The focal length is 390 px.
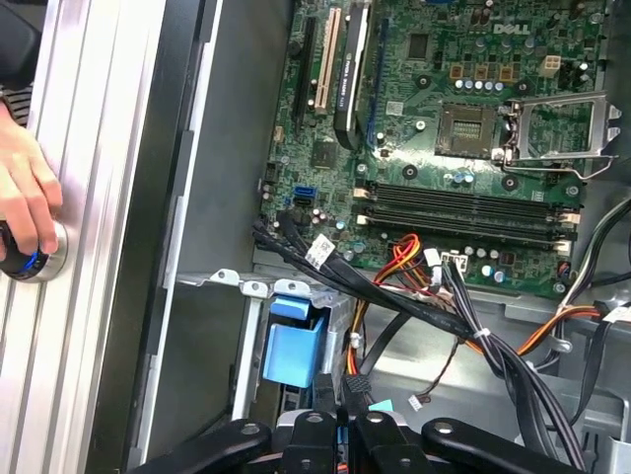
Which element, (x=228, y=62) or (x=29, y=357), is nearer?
(x=228, y=62)

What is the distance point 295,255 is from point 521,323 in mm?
181

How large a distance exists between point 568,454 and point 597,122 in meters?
0.210

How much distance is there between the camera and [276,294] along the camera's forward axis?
0.186 meters

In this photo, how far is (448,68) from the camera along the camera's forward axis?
311 mm

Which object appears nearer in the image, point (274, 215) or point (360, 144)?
point (360, 144)

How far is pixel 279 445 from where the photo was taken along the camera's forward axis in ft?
0.345

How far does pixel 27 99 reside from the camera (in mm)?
450

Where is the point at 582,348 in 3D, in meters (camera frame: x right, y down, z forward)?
(0.170, 0.067, 0.244)

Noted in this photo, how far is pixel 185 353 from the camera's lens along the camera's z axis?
0.819 ft

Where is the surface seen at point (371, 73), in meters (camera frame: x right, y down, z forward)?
(0.041, -0.119, 0.278)

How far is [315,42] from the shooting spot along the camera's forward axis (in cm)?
33.3

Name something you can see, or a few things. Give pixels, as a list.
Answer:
- disk wire (352, 361)

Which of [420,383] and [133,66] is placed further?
[133,66]

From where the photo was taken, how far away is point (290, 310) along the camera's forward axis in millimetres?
178

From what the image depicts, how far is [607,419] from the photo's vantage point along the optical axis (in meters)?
0.259

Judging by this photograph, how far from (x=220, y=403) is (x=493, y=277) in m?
0.234

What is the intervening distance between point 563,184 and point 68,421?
1.622 feet
